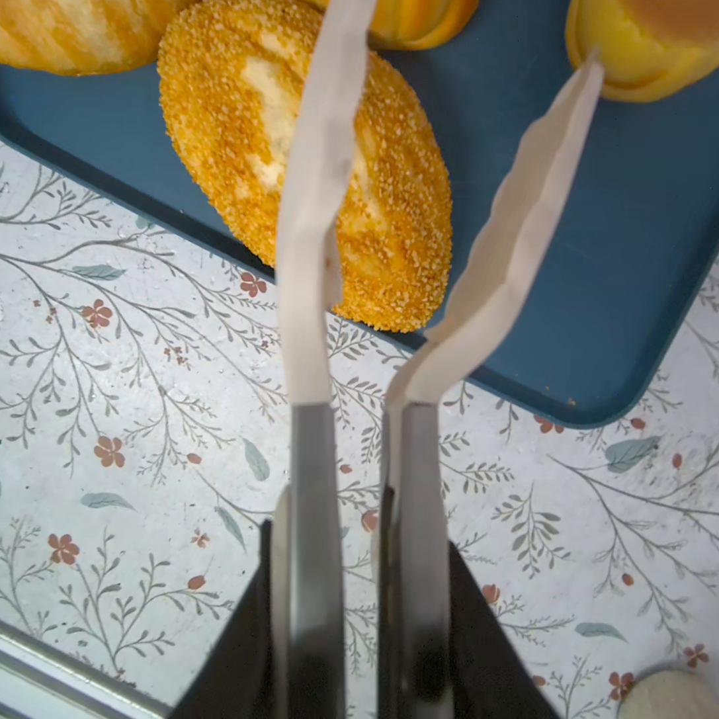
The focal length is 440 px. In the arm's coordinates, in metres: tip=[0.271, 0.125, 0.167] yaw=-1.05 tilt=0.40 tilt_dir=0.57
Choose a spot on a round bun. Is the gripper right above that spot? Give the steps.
Round bun: pixel (659, 8)
Spot straight below the gripper: (360, 565)
Error right in the image ≈ 0.111 m
Error up in the image ≈ 0.152 m
Image right, in the arm's axes = (cos(yaw), sin(yaw)) = (cos(-1.05), sin(-1.05)) = (0.498, -0.867)
Image up, in the arm's axes = (-sin(yaw), cos(yaw)) = (0.867, 0.498)
Move = error right × image right + error up × image up = 0.111 × (0.498, -0.867) + 0.152 × (0.867, 0.498) = (0.187, -0.021) m
Target = tip + move = (0.271, 0.125) + (0.187, -0.021) = (0.458, 0.104) m
Length of the move = √(0.187² + (-0.021)²) = 0.188 m
Lined up (within 0.02 m)? 0.188 ≥ 0.02, so no
